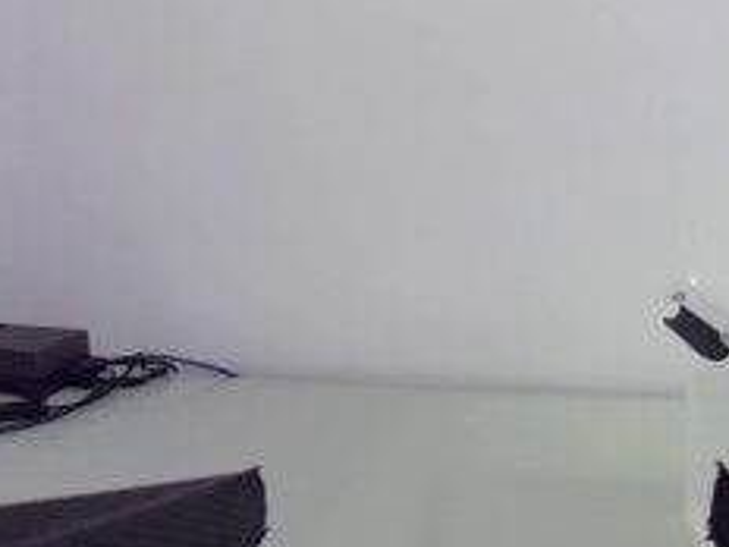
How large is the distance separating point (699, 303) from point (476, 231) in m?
0.361

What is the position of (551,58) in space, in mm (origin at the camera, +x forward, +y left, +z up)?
(735, -198, 238)

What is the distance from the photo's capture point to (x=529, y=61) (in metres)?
0.741

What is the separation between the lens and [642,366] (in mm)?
763

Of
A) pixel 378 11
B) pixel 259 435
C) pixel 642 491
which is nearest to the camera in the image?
pixel 642 491

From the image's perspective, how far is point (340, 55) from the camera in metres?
0.784

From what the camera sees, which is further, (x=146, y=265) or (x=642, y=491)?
(x=146, y=265)

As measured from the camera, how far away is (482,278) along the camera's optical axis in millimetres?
789

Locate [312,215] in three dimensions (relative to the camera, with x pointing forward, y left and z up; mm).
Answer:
(819, 61, 67)

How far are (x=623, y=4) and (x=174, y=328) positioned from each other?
2.158 feet

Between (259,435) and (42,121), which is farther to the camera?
(42,121)

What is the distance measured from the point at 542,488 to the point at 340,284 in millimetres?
369

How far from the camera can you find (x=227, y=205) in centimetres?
84.0

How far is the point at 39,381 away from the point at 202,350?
21.2 centimetres

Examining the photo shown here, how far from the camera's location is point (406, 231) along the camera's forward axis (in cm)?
79.9

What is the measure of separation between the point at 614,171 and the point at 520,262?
5.75 inches

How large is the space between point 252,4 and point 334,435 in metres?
0.499

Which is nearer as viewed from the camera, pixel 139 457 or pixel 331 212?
pixel 139 457

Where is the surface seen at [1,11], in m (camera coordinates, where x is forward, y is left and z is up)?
(0.873, 0.528, 0.369)

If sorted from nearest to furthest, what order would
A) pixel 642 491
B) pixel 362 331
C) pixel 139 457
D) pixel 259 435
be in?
pixel 642 491, pixel 139 457, pixel 259 435, pixel 362 331

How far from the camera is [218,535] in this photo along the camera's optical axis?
0.090 meters

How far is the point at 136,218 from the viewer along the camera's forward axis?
869mm

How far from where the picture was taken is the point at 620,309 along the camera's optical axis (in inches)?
29.91
